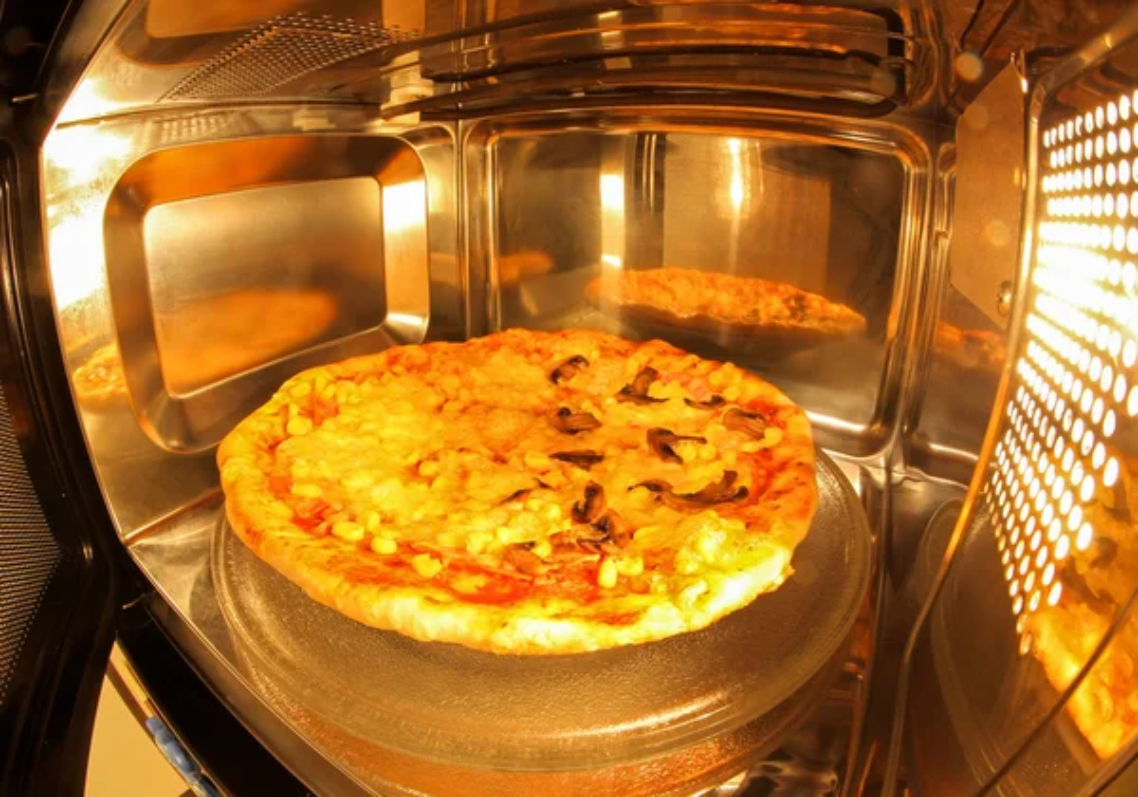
**Question:** Need to know how long the pizza at 526,490 is before moving on. Give it in mm. A rough figure will do. Leave out the unit.
**Answer:** 275

**Question:** Looking at this photo, what's the depth of the pizza at 526,490, in mm? A rough figure will do. Leave out the unit.
**Answer:** 541

